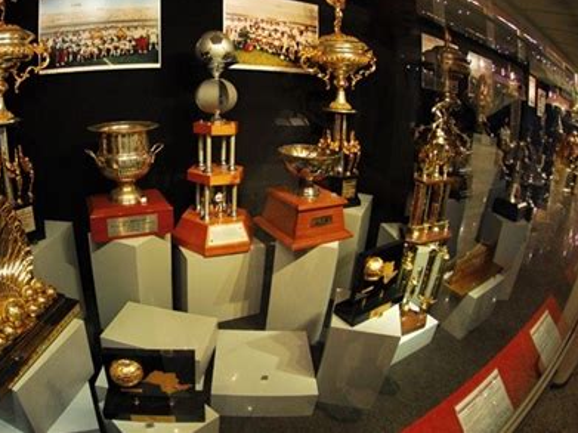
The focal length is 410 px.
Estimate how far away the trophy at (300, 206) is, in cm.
89.4
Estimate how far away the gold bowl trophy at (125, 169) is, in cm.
99.8
